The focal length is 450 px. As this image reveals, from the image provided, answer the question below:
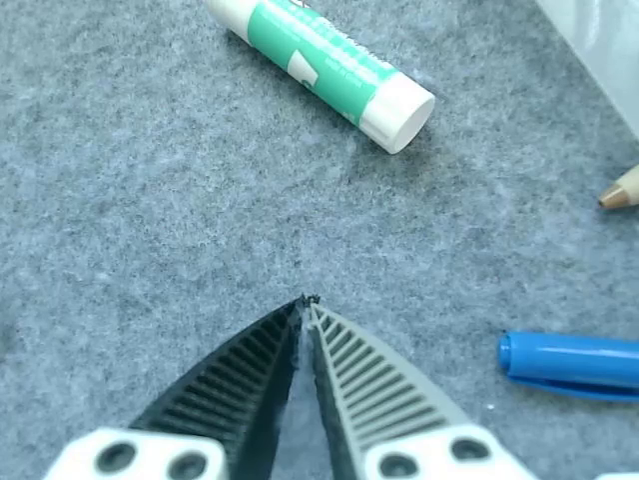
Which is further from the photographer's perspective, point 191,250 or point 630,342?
point 191,250

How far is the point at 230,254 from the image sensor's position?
149 millimetres

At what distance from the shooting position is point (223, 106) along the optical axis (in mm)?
155

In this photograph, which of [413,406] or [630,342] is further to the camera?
[630,342]

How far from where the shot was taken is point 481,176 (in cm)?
13.3

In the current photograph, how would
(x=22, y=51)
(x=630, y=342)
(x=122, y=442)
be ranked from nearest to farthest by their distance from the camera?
1. (x=122, y=442)
2. (x=630, y=342)
3. (x=22, y=51)

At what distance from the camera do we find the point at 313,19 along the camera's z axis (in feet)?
0.444

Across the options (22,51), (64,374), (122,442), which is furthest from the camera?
(22,51)

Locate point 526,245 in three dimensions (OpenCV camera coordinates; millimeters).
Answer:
(59, 2, 129)

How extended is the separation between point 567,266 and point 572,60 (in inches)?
2.35

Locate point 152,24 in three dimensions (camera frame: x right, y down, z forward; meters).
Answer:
(-0.061, -0.078, 0.166)

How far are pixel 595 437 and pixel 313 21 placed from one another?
140 millimetres

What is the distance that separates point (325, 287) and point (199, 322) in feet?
0.144

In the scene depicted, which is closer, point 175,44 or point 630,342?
point 630,342

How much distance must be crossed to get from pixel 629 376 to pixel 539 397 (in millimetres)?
22

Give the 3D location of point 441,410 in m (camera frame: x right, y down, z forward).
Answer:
(0.024, 0.033, 0.087)

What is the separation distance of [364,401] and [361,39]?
112mm

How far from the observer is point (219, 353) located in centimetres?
10.7

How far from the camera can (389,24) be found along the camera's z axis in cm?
14.5

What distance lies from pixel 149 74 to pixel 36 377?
0.115 metres

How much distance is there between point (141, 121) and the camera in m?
0.162

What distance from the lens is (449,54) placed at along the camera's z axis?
0.459 ft

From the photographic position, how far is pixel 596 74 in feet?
0.424
